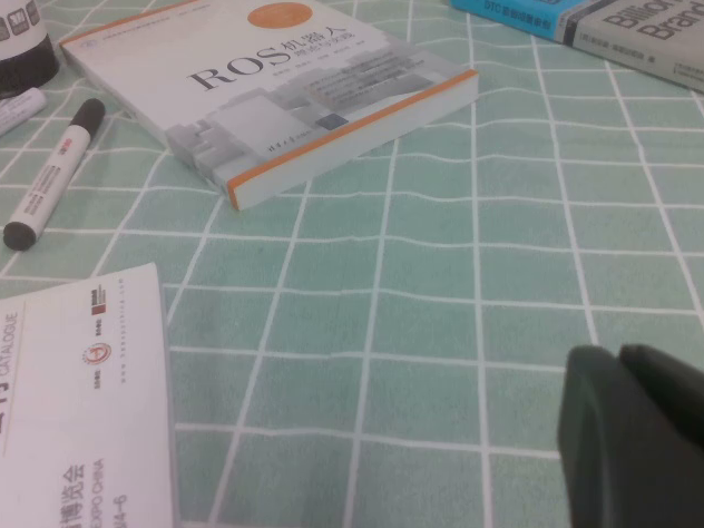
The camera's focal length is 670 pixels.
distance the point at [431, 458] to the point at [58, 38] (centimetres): 49.8
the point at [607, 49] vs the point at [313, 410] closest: point at [313, 410]
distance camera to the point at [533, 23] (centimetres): 52.2
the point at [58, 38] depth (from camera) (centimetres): 57.0
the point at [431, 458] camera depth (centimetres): 24.9
